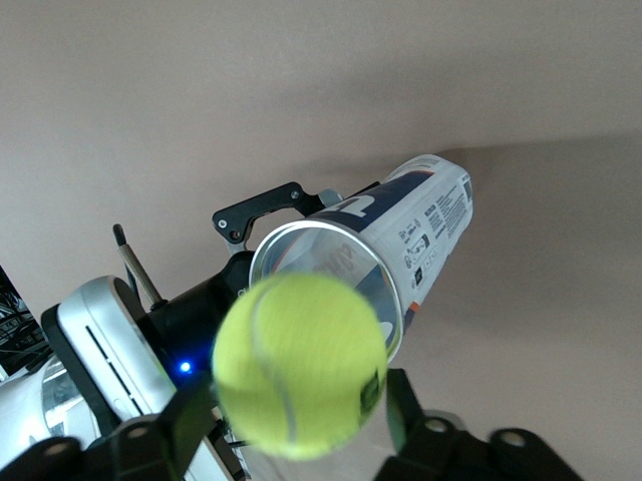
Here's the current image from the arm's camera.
Across, is the ball bigger than 0.1 m?
no

What distance separates the ball from the camera? Tell me briefly.
0.130 m.

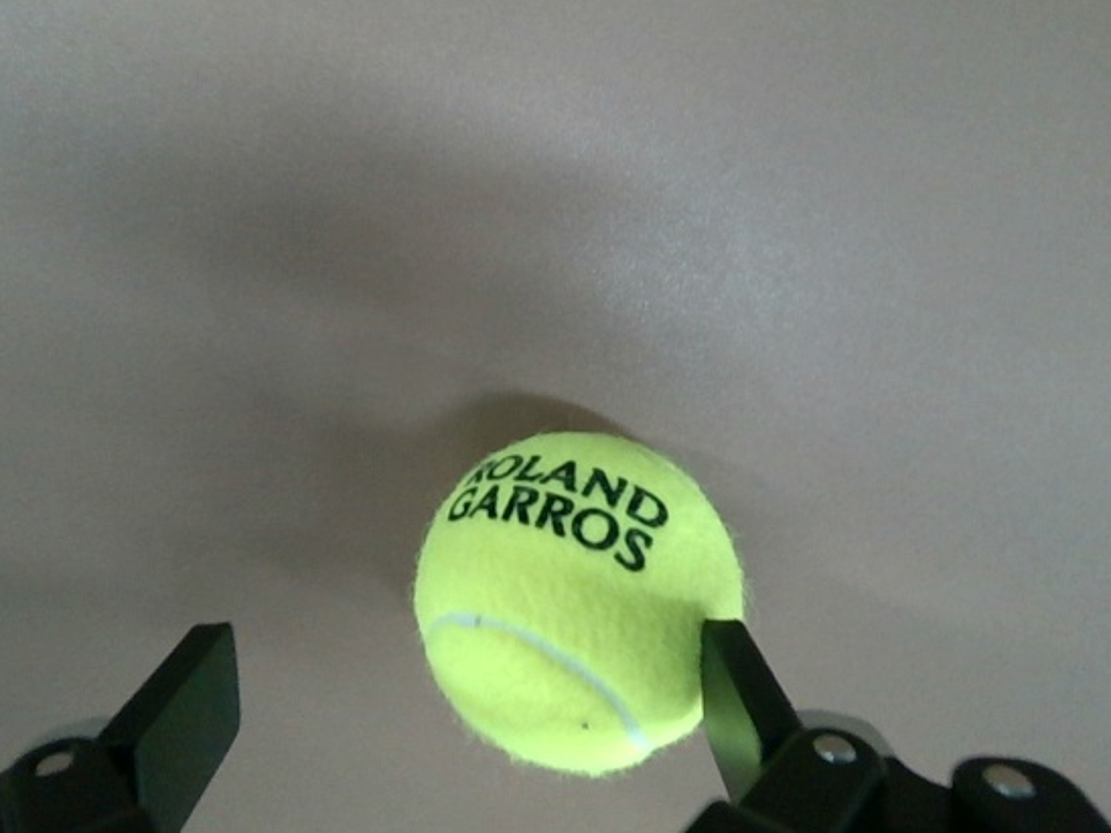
What distance separates the table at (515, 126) from the camera? Tell me briefly.
0.167 m.

